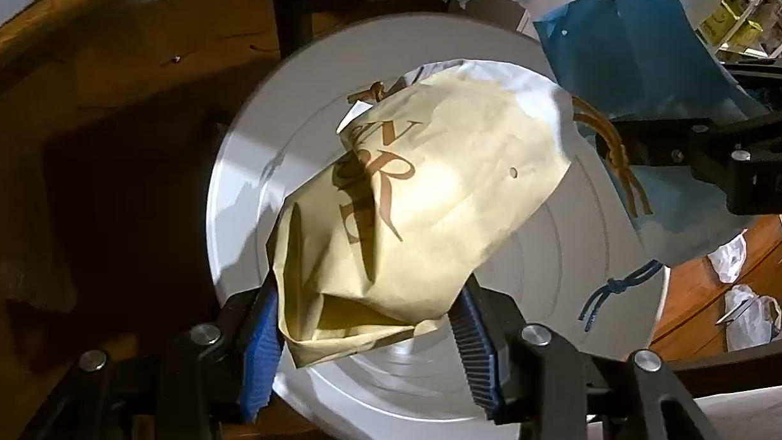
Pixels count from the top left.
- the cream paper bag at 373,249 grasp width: 4 centimeters.
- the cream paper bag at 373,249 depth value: 8 centimeters.
